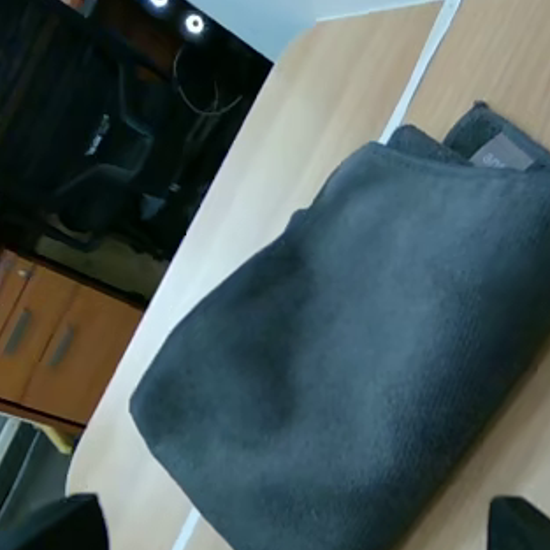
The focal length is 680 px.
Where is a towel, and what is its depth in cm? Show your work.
Location: (354, 354)
Opposite edges: (214, 525), (525, 136)
Size in the image = √((525 − 214)² + (525 − 136)²) = 498 px
Actual size ≈ 23.3 cm
Depth = focal length × actual size / size in the image = 680 × 23.3 / 498 = 31.8 cm
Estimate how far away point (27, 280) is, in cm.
181.1
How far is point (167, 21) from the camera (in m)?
2.245
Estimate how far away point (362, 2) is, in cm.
48.1
